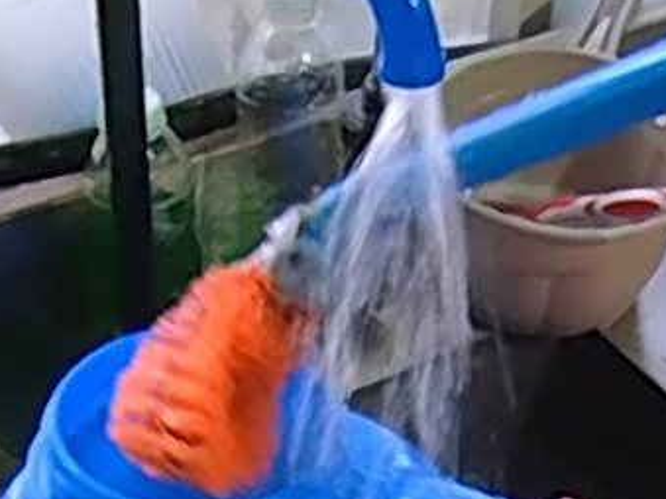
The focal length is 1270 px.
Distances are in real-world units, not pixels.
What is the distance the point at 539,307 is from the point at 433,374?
0.34 meters

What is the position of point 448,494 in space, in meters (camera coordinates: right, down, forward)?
(0.042, 0.087, 0.464)

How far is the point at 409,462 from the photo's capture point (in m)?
0.47

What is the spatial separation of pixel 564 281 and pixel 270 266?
27.4 centimetres

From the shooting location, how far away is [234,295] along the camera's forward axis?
483 mm

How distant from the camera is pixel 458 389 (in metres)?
0.41

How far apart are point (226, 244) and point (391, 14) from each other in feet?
1.34

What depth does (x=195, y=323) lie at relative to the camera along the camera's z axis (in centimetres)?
48.1

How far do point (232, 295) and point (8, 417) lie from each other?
32.9 centimetres

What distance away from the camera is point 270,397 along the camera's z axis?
484 millimetres

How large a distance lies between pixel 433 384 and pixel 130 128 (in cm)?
25.1

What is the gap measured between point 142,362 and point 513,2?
53.5 cm

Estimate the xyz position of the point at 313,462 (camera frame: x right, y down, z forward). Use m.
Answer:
(-0.007, 0.077, 0.471)

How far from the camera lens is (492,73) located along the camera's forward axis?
77.4cm

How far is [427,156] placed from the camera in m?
0.39

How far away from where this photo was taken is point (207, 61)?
2.497 ft

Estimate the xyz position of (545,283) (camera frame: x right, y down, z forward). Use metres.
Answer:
(0.119, 0.019, 0.715)

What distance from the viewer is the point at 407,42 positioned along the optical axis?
0.37 metres
